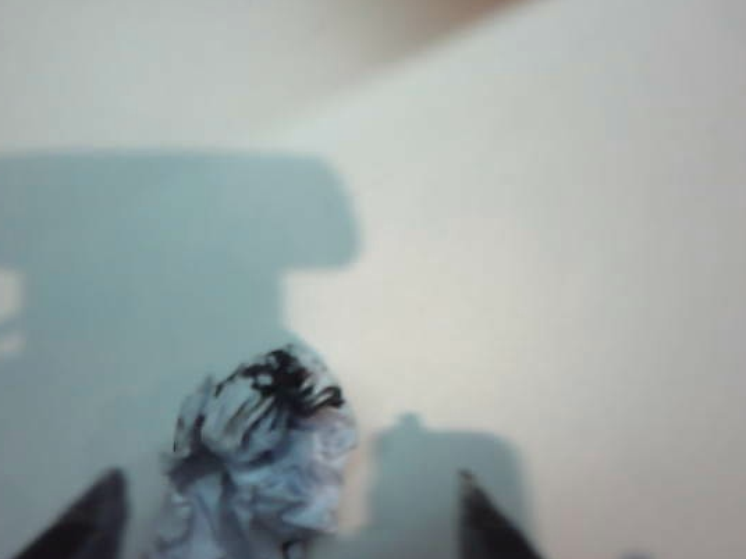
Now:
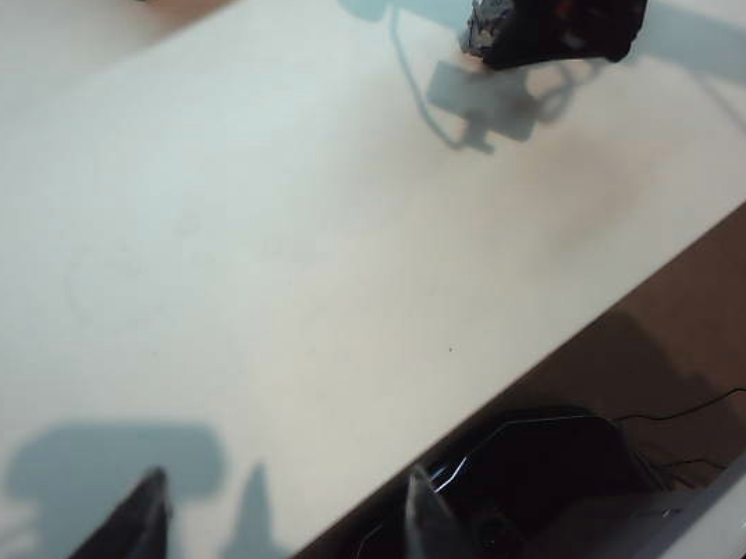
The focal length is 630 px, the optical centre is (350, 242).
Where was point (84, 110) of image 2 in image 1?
[245, 215]
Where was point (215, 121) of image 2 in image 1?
[545, 276]
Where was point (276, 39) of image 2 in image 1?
[714, 62]
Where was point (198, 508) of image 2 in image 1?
out of view
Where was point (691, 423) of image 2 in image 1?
out of view
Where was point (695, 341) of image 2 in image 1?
out of view
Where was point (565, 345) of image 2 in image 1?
out of view
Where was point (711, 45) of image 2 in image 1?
out of view
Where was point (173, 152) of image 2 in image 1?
[440, 348]
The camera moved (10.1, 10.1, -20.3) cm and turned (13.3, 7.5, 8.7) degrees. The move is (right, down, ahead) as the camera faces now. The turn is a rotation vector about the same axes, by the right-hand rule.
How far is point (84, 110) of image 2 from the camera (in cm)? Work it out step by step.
Match in image 1: (245, 215)
Lens distortion: small
With the camera's turn undone = (245, 215) rotated by (-13.3, -7.5, -8.7) degrees = (163, 388)
Parallax in y = 388 - 110 = 278 px
Pixels from centre = 388 - 242 = 146 px
Depth = (focal length * move down - pixels from centre * move ahead) / parallax = (630 * 10.1 - 146 * (-20.3)) / 278 = (6363 - (-2963.8)) / 278 = 9326.8 / 278 = 33.5 cm
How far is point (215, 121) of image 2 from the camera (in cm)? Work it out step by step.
Match in image 1: (545, 276)
Lens distortion: small
With the camera's turn undone = (545, 276) rotated by (-13.3, -7.5, -8.7) degrees = (477, 399)
Parallax in y = 399 - 121 = 278 px
Pixels from centre = 399 - 242 = 157 px
Depth = (focal length * move down - pixels from centre * move ahead) / parallax = (630 * 10.1 - 157 * (-20.3)) / 278 = (6363 - (-3187.1)) / 278 = 9550.1 / 278 = 34.4 cm
